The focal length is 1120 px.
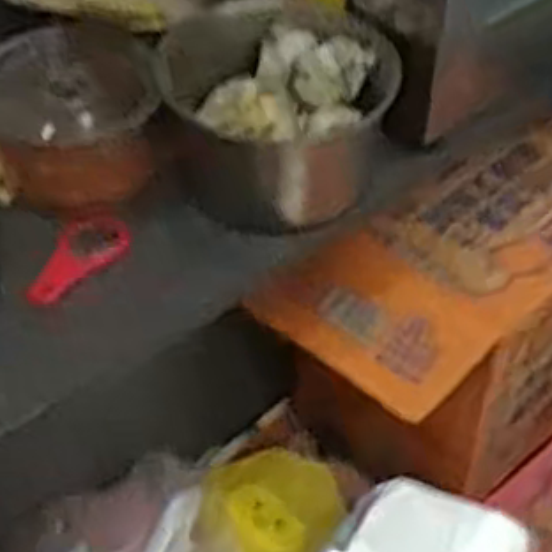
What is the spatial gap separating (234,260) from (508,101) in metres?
0.267

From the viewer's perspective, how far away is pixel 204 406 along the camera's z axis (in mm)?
1007

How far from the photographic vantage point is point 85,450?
1.025m

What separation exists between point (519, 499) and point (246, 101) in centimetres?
44.3

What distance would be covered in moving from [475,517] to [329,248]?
10.33 inches

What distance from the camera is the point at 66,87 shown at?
0.802m

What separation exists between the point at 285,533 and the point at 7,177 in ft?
1.220

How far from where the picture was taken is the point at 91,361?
723 mm

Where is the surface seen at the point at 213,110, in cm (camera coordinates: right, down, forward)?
(-4.5, -12.0, 83.7)

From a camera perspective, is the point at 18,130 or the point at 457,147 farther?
the point at 457,147

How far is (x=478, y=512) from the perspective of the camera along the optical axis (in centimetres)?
89.1

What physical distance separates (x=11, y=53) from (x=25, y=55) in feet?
0.044

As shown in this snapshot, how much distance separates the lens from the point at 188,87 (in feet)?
2.848

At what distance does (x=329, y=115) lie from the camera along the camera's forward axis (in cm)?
81.5

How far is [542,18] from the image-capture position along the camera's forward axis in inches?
34.37

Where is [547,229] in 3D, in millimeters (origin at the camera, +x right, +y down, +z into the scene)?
(216, -38, 887)

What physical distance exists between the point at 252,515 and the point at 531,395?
262mm

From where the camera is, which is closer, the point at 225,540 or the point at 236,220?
the point at 236,220

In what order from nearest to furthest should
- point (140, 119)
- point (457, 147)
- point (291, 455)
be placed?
1. point (140, 119)
2. point (457, 147)
3. point (291, 455)

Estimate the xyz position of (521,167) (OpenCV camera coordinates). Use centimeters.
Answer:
(20.3, -9.0, 92.4)

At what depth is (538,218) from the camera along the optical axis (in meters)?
0.896

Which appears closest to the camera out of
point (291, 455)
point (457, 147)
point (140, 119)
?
point (140, 119)
